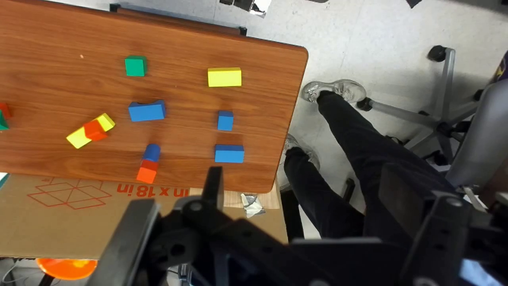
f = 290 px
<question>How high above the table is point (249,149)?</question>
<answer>About 0.0 inches.</answer>
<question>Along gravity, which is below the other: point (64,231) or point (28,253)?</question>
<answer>Point (64,231).</answer>
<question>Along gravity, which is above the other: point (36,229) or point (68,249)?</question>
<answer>Point (68,249).</answer>
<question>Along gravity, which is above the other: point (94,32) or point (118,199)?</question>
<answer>Point (118,199).</answer>
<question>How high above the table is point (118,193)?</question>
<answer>About 0.8 inches.</answer>
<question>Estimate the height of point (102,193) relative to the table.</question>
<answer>About 0.8 inches.</answer>
